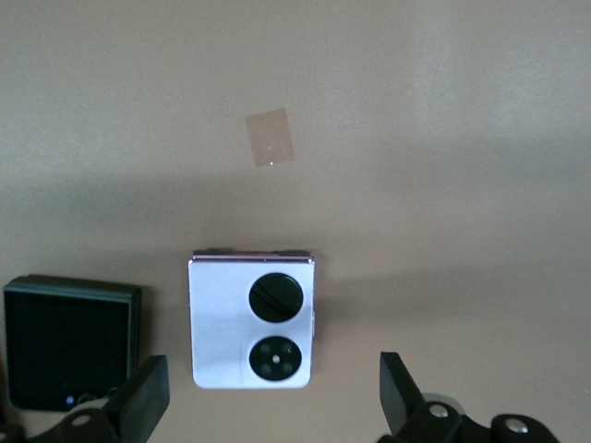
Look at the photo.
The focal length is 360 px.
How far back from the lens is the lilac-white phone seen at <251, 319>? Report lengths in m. 0.215 m
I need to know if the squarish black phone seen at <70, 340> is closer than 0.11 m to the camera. nope
